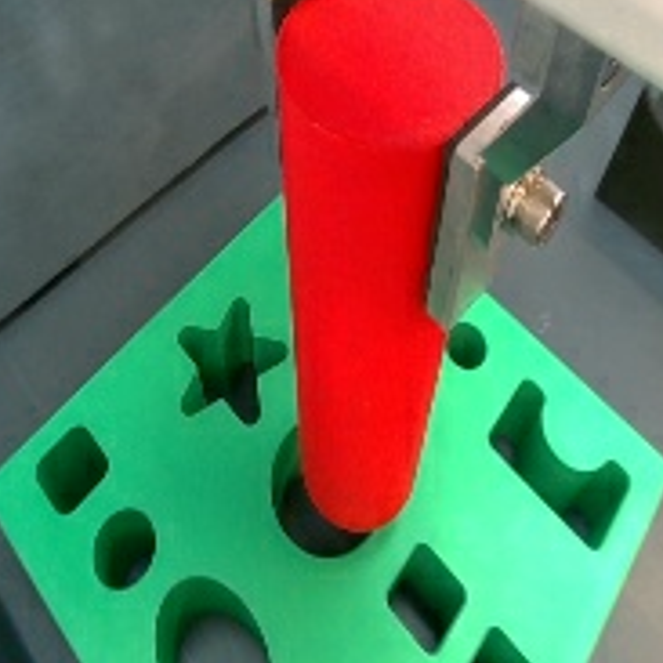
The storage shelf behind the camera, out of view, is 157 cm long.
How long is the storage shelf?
157 cm

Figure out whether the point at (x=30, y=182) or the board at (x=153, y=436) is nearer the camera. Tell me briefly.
The board at (x=153, y=436) is nearer the lens.

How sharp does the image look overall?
The image looks somewhat soft and low in resolution.

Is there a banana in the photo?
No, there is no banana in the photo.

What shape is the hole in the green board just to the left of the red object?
It is shaped like a five-pointed star.

